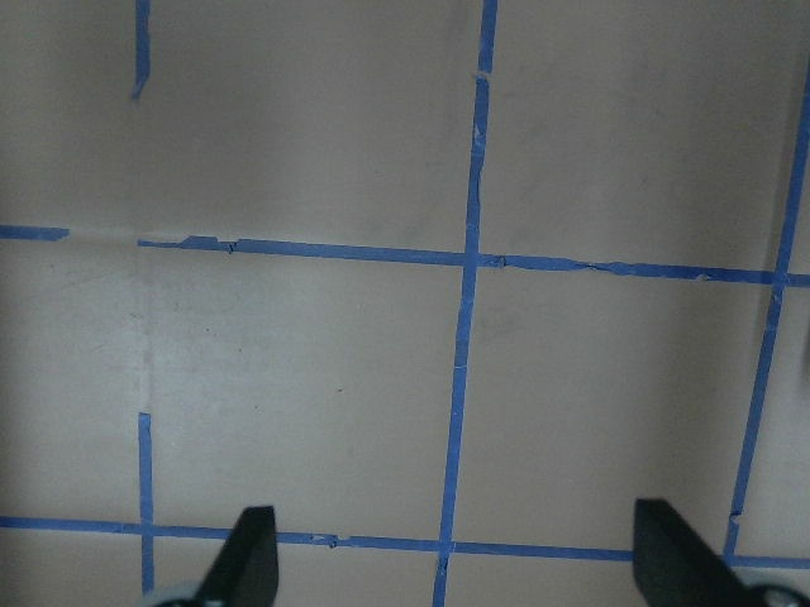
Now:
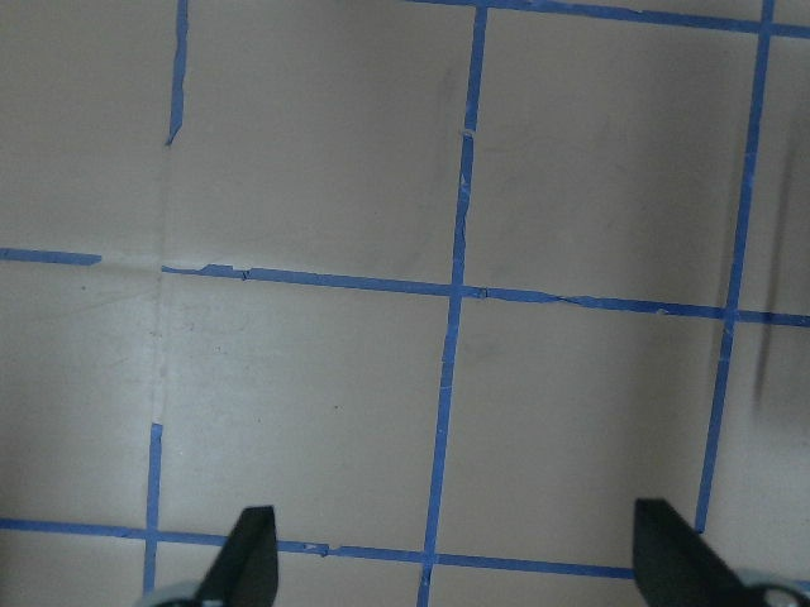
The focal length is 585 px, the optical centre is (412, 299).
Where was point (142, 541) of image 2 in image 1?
[137, 537]
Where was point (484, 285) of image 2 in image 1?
[501, 252]
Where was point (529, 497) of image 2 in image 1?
[553, 481]
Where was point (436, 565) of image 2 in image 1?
[453, 554]
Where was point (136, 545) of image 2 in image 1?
[131, 541]
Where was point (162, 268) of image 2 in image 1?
[138, 242]
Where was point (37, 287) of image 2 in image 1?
[0, 267]
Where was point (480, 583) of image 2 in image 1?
[500, 571]
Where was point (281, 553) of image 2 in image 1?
[286, 546]
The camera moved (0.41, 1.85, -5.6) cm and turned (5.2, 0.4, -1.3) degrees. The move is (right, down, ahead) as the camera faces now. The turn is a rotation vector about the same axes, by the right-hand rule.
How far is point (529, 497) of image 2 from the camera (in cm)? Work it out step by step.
Same point in image 1: (553, 481)
Lens distortion: small
With the camera's turn undone = (553, 481) rotated by (-5.2, -0.4, 1.3) degrees = (548, 544)
Disparity in y = 544 − 497 = 47 px
Pixels from centre = 544 − 299 = 245 px
Depth = (focal length × move down − pixels from centre × move ahead) / disparity = (585 × 1.85 − 245 × (-5.6)) / 47 = (1082.25 − (-1372)) / 47 = 2454.25 / 47 = 52.2 cm
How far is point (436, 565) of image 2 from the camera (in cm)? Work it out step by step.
Same point in image 1: (453, 554)
Lens distortion: small
With the camera's turn undone = (453, 554) rotated by (-5.2, -0.4, 1.3) degrees = (444, 621)
Disparity in y = 621 − 565 = 56 px
Pixels from centre = 621 − 299 = 322 px
Depth = (focal length × move down − pixels from centre × move ahead) / disparity = (585 × 1.85 − 322 × (-5.6)) / 56 = (1082.25 − (-1803.2)) / 56 = 2885.45 / 56 = 51.5 cm
